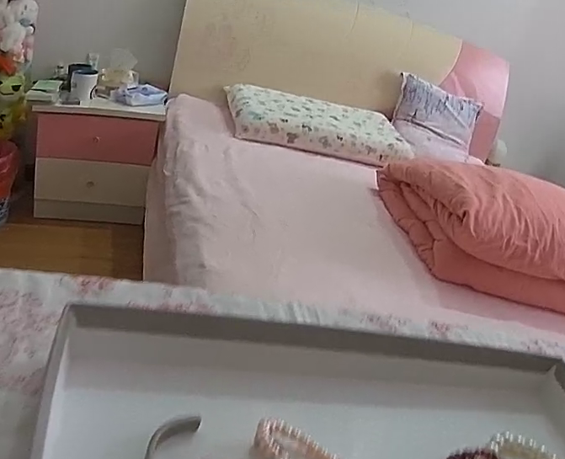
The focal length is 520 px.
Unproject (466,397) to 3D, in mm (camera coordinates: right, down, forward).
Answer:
(118, 100, 300)

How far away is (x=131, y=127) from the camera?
5.736 feet

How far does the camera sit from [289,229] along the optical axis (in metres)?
1.204

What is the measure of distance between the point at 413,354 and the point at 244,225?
0.879 meters

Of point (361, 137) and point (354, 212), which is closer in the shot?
point (354, 212)

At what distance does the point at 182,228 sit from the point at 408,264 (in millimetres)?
538

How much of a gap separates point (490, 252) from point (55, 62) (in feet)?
5.693

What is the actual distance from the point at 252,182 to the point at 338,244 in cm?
32.8

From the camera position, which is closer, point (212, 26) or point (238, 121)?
point (238, 121)

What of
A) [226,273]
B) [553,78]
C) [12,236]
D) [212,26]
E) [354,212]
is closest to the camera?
[226,273]

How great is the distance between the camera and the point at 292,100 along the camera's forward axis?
1952mm

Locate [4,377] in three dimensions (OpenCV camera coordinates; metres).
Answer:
(-0.136, 0.068, 0.220)

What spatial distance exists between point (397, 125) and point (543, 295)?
1103mm

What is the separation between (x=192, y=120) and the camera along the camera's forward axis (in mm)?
1766

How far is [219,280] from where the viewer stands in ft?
3.093

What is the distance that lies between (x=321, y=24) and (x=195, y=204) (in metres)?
1.190

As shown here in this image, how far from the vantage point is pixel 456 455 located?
0.806 ft

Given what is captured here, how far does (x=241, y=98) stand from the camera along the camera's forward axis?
1820 mm

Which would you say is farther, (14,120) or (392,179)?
(14,120)

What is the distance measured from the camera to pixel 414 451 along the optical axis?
0.818ft

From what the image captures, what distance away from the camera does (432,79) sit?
219.5 centimetres

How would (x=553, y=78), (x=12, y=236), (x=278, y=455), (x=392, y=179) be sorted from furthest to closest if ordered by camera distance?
(x=553, y=78) > (x=12, y=236) > (x=392, y=179) > (x=278, y=455)

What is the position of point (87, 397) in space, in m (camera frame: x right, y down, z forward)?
(-0.091, 0.077, 0.221)
